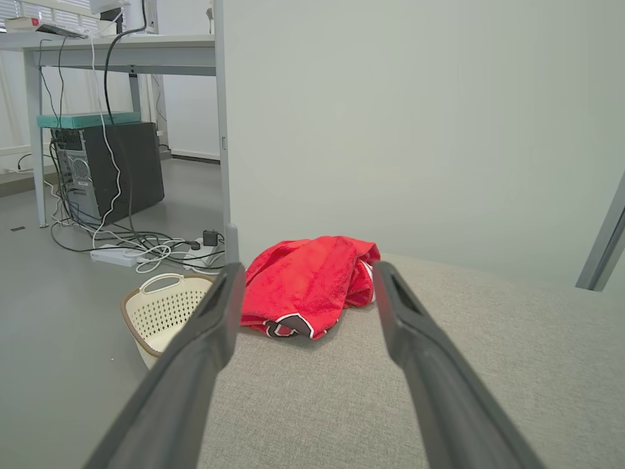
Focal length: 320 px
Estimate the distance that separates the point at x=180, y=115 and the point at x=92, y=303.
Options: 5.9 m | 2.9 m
2.9 m

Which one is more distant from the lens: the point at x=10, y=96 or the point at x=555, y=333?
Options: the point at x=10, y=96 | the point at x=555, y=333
the point at x=10, y=96

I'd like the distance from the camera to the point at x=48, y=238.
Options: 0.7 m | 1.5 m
1.5 m

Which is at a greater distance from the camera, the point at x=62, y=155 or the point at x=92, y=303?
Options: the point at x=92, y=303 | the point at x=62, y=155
the point at x=62, y=155

